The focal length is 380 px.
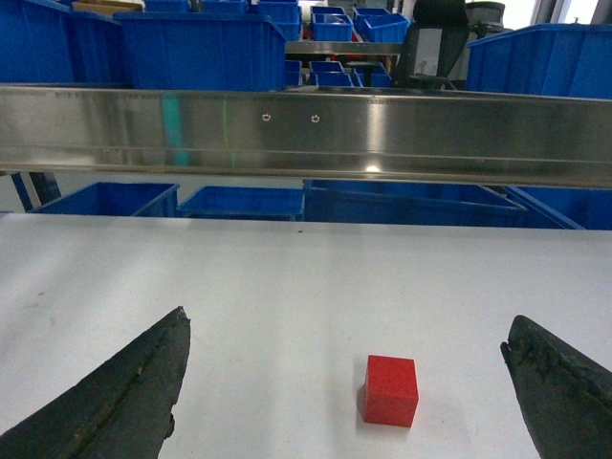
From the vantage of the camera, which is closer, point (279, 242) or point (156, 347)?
point (156, 347)

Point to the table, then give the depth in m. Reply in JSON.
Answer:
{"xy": [286, 278], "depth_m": 0.436}

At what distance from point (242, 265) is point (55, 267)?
22.0 centimetres

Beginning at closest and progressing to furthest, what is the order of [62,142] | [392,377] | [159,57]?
[392,377] < [62,142] < [159,57]

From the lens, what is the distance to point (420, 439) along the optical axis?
0.274m

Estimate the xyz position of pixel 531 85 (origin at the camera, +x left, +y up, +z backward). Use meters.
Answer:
(-0.521, 0.369, -0.922)

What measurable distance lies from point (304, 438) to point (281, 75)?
92.7cm

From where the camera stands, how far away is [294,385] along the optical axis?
0.315 metres

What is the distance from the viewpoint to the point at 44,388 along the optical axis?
307 mm

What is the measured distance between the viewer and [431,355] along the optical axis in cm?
34.4

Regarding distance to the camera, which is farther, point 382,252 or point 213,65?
point 213,65

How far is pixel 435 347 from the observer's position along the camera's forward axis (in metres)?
0.351

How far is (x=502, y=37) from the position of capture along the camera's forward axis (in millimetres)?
998

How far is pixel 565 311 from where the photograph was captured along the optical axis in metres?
0.407

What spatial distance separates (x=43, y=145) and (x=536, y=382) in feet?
1.847

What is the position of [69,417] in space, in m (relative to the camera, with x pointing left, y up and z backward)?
(0.041, -0.030, -0.064)

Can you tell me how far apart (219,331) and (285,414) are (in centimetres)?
11.1

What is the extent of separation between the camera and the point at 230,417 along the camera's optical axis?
0.290 meters
